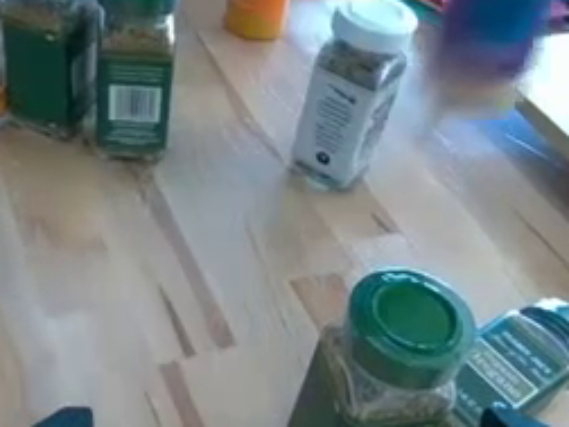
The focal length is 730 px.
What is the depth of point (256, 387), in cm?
35.3
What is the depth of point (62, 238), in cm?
40.1
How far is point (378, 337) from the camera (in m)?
0.242
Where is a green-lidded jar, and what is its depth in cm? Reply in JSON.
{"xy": [375, 396], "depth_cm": 25.1}
